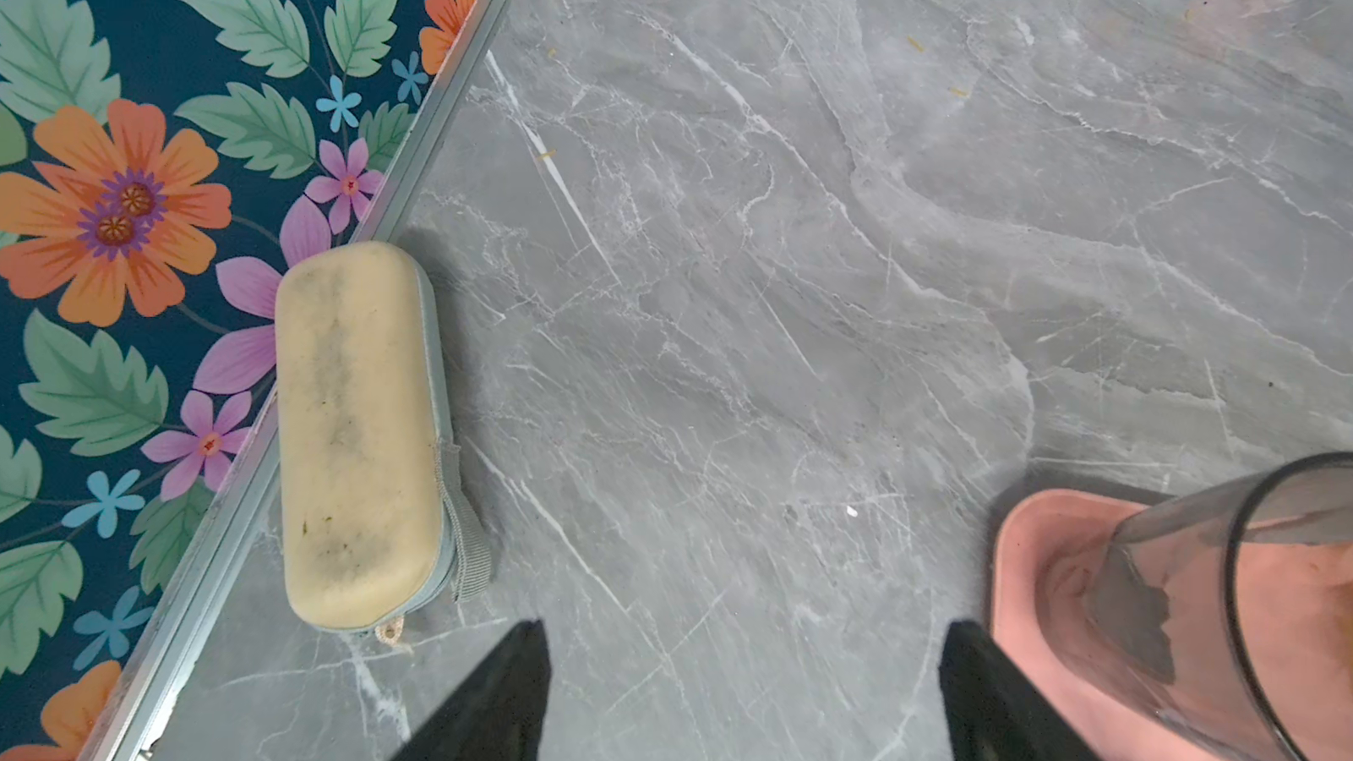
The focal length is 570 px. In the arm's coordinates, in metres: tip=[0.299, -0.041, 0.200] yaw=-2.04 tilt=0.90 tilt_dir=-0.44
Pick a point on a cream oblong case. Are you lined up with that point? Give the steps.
Cream oblong case: pixel (379, 524)
Where the gripper would land if it went straight down: (756, 629)
Error right in the picture ~ -0.163 m
Error up in the picture ~ 0.042 m
Picture right, in the arm's axes = (cos(yaw), sin(yaw)) = (cos(-2.04), sin(-2.04)) = (-0.452, -0.892)
Picture up, in the arm's axes = (-sin(yaw), cos(yaw)) = (0.892, -0.452)
Move = error right * picture right + error up * picture up = -0.163 * (-0.452, -0.892) + 0.042 * (0.892, -0.452) = (0.111, 0.126) m
New position = tip + move = (0.299, -0.041) + (0.111, 0.126) = (0.410, 0.085) m
Length of the move = sqrt(0.111**2 + 0.126**2) = 0.168 m
Lined up (within 0.02 m)? 0.168 >= 0.02, so no
